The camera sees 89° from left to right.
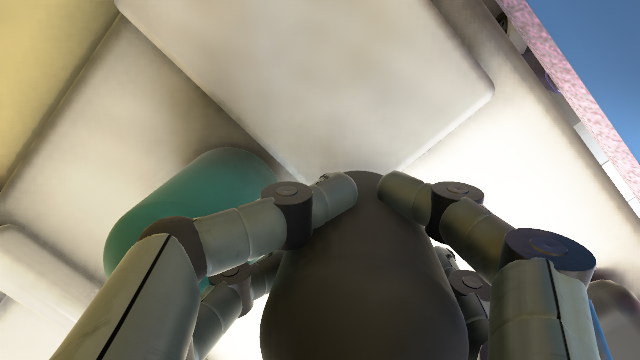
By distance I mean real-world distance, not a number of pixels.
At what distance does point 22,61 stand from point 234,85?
0.365ft

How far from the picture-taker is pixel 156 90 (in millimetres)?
214

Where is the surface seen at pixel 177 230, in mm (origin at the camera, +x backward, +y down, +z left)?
(-79, 12, 34)

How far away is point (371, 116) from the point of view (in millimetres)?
182

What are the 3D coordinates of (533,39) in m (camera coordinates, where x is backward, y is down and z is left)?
(-0.156, -0.067, -0.102)

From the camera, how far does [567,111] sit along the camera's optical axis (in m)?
1.023

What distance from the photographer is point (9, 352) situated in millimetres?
308

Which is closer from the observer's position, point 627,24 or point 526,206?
point 627,24

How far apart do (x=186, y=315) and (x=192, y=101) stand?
182 millimetres

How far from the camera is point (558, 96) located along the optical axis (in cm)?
100.8

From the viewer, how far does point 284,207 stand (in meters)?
0.093

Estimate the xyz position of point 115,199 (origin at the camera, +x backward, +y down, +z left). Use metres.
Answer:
(-0.247, 0.015, 0.155)

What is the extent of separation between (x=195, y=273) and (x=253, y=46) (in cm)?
13.5

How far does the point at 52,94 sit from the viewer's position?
21.8 cm

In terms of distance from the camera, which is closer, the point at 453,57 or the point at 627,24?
the point at 627,24

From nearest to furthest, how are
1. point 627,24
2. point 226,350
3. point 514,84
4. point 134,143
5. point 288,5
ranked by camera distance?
1. point 627,24
2. point 288,5
3. point 514,84
4. point 134,143
5. point 226,350

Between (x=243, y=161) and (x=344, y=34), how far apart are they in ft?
0.311

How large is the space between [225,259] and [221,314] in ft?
0.115

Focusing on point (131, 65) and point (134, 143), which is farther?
point (134, 143)

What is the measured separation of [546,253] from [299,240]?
0.205ft

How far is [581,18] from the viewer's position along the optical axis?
0.325 feet

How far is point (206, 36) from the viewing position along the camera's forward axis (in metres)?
0.171

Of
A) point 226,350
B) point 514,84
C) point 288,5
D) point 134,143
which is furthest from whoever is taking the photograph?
point 226,350
